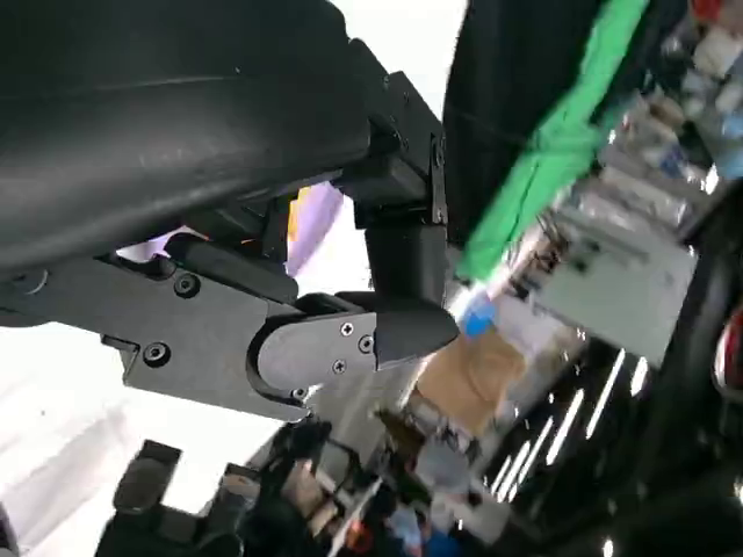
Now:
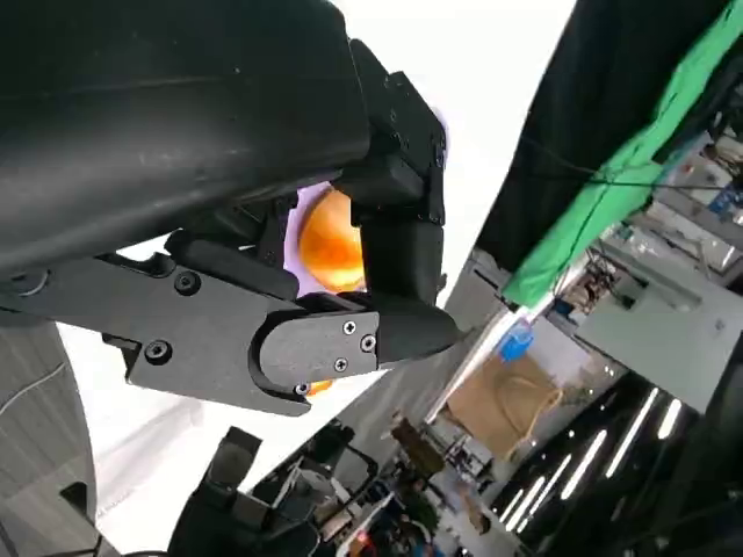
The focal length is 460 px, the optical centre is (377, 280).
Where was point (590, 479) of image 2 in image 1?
[572, 438]
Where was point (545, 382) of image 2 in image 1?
[512, 352]
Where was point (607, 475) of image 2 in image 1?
[588, 433]
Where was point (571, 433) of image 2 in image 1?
[551, 396]
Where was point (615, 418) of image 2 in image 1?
[591, 378]
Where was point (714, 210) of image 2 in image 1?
[664, 170]
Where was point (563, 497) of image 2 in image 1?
[549, 459]
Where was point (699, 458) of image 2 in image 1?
[670, 408]
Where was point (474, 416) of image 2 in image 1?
[444, 394]
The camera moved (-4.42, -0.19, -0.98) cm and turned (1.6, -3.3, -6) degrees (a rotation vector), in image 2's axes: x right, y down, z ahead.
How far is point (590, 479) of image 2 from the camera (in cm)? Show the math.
In image 1: (572, 438)
Lens distortion: small
Corrected for the turn = (572, 438) rotated by (-1.6, 3.3, 6) degrees = (587, 479)
Disparity in x = 587 - 590 = -3 px, too small to triangulate
Depth ≈ 409.4 cm
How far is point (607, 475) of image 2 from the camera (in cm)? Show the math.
In image 1: (588, 433)
Lens distortion: small
Corrected for the turn = (588, 433) rotated by (-1.6, 3.3, 6) degrees = (605, 475)
Disparity in x = 605 - 607 = -2 px, too small to triangulate
Depth ≈ 377.8 cm
